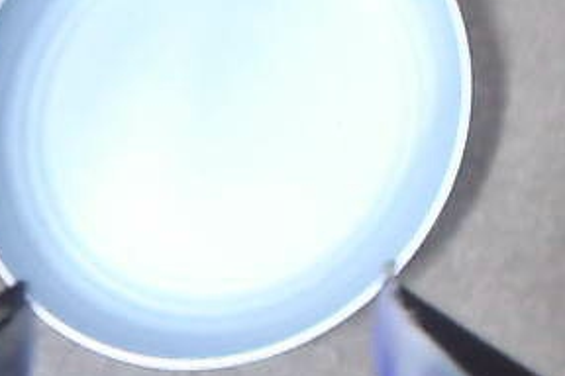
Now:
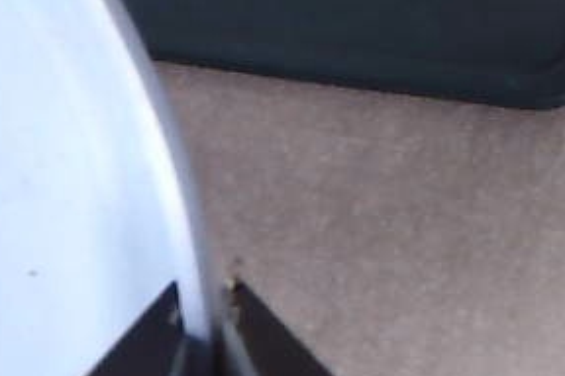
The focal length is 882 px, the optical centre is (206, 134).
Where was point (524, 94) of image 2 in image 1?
out of view
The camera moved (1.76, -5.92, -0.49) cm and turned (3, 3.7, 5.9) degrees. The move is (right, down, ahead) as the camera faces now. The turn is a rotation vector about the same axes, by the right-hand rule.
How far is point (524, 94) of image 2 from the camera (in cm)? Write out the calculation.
Match in image 1: out of view, so can't triangulate
Estimated depth ≈ 33.7 cm
